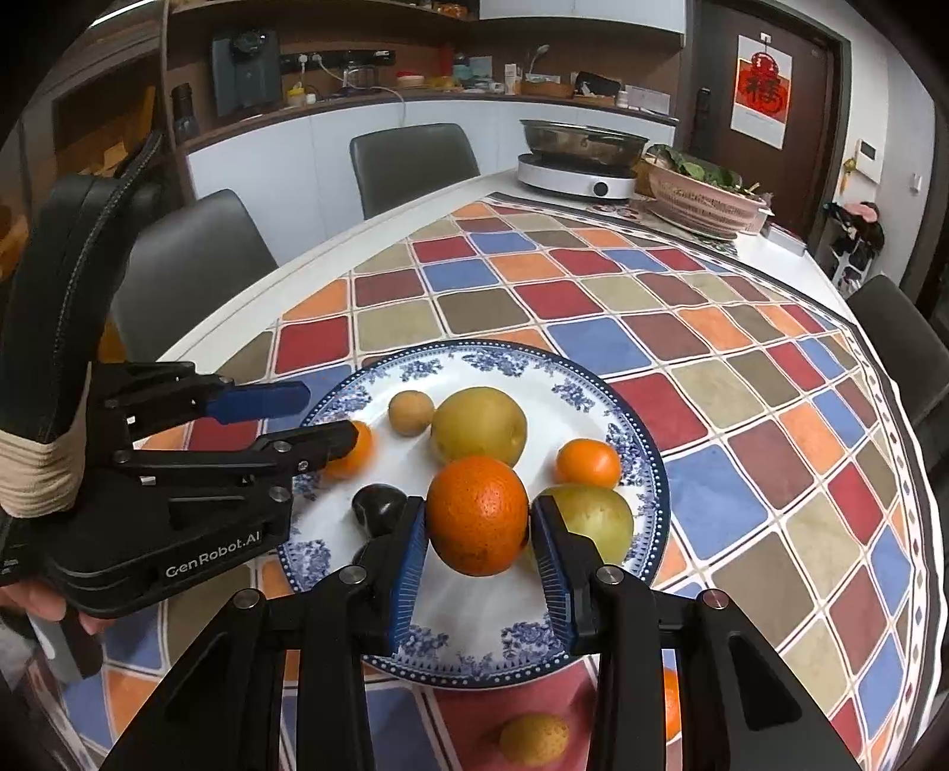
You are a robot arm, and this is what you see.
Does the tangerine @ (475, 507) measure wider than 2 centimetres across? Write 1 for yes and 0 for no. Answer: 1
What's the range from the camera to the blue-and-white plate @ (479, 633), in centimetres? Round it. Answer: 14 centimetres
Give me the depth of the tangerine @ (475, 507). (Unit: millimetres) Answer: 105 millimetres
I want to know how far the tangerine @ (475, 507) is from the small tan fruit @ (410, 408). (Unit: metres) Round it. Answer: 0.12 metres
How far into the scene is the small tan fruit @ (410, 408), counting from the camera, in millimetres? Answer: 210 millimetres
